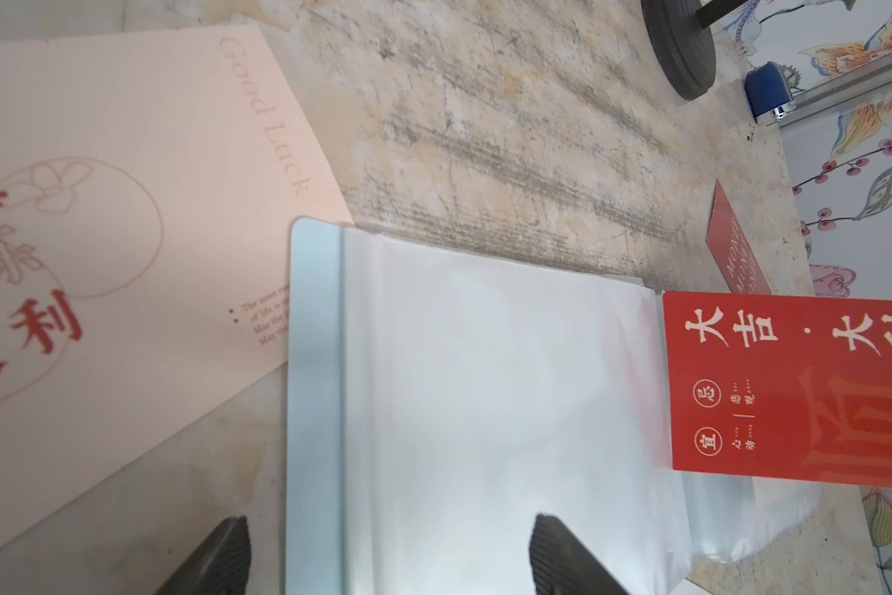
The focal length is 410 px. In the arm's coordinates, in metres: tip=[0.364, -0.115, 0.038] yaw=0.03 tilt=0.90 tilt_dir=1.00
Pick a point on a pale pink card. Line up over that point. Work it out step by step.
Pale pink card: pixel (66, 193)
Where the gripper would land: (341, 520)
Gap right in the picture ~ -0.073 m
Gap up in the picture ~ 0.074 m
Picture right, in the arm's axes = (cos(yaw), sin(yaw)) = (cos(0.03), sin(0.03)) = (1.000, 0.030)
Picture up, in the arm's axes = (-sin(yaw), cos(yaw)) = (-0.030, 1.000)
Move = gap right * picture right + gap up * picture up = -0.073 * (1.000, 0.030) + 0.074 * (-0.030, 1.000) = (-0.075, 0.072) m
Goal = tip + move = (0.364, -0.115) + (-0.075, 0.072) = (0.289, -0.043) m
Length of the move = sqrt((-0.075)**2 + 0.072**2) = 0.104 m
Lined up before the move (within 0.02 m)? 0.104 >= 0.02, so no
